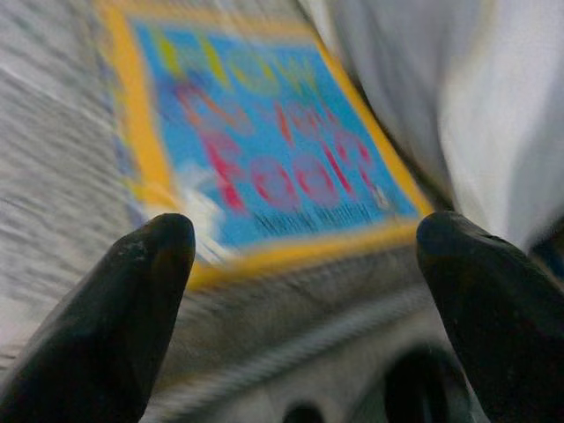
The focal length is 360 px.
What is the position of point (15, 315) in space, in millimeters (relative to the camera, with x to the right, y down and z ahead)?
(-91, 35, 121)

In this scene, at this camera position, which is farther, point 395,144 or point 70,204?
point 395,144

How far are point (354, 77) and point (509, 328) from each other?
0.227 metres

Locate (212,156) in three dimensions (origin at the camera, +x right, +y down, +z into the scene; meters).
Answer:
(-0.035, -0.027, 0.176)

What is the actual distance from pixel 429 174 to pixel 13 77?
23.0cm

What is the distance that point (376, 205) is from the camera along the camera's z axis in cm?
20.3

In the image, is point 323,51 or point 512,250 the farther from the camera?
point 323,51

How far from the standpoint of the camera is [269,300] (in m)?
0.157

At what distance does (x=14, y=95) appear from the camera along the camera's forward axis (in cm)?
16.1

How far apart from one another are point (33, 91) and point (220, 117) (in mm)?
87

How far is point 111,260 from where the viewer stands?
0.070 metres

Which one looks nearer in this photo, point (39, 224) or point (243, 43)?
point (39, 224)

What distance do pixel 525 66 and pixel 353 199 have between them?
9.8cm

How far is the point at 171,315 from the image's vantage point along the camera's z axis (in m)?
0.082

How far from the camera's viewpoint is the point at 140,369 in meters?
0.068

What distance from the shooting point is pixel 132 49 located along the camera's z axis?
19.6cm

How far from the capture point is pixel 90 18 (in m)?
0.199

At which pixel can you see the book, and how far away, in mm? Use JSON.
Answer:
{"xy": [265, 150], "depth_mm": 191}
